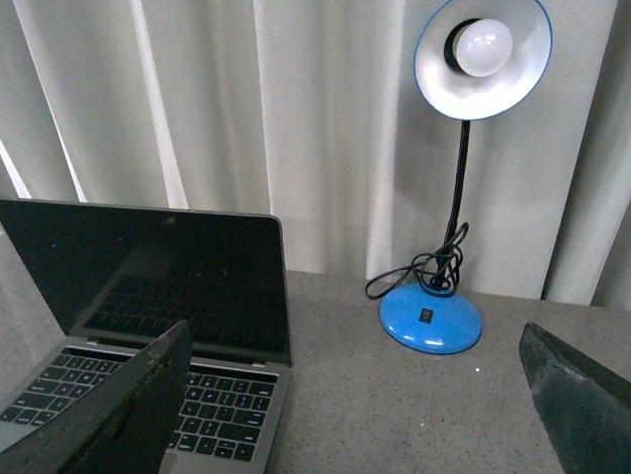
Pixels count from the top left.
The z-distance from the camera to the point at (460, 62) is 0.380 m.
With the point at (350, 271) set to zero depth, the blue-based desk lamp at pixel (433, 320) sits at -0.158 m.
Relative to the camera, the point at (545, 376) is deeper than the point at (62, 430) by 0.026 m.
